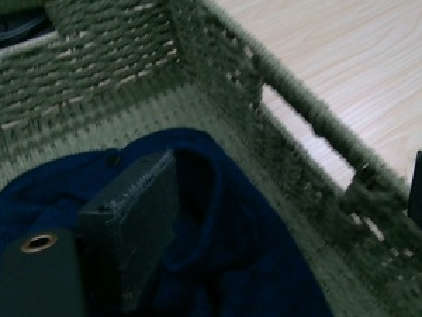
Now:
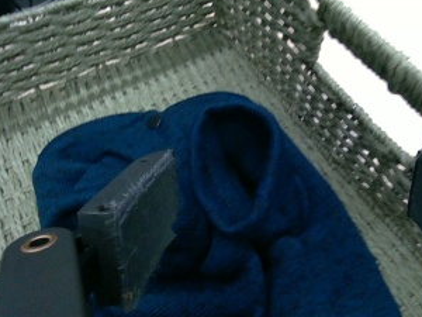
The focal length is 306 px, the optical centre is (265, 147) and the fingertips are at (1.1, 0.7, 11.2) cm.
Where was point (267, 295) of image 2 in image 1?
out of view
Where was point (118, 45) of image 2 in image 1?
[81, 84]
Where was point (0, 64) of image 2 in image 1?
out of view
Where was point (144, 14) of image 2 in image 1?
[105, 55]
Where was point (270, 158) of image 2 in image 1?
[213, 198]
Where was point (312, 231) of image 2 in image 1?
[262, 262]
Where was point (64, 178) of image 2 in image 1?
[18, 221]
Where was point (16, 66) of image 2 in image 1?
out of view
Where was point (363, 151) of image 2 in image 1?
[308, 184]
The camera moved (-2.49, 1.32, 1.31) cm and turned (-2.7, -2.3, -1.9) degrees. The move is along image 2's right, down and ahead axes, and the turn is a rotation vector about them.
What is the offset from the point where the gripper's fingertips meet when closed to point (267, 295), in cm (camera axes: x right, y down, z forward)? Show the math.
Same point in image 1: out of view, so can't triangulate
Depth by eye ≈ 15.5 cm
Right of the camera = (x − centre x) × depth / focal length = (267 − 265) × 15.5 / 306 = 0.1 cm
Down from the camera = (y − centre y) × depth / focal length = (295 − 147) × 15.5 / 306 = 7.5 cm
From the fingertips = (right, down, depth) − fingertips = (0.1, 7.5, 15.5) − (1.1, 0.7, 11.2) = (-1.0, 6.8, 4.3) cm
Is that point where the fingertips would close? no
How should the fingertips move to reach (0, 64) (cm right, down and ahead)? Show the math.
Same point in image 1: out of view, so can't triangulate
Depth by eye ≈ 22.1 cm
Right of the camera ≈ -19.4 cm
Down from the camera ≈ -6.1 cm
From the fingertips = (right, down, depth) − fingertips = (-19.4, -6.1, 22.1) − (1.1, 0.7, 11.2) = (-20.5, -6.8, 10.9) cm
Is that point where the fingertips would close? no
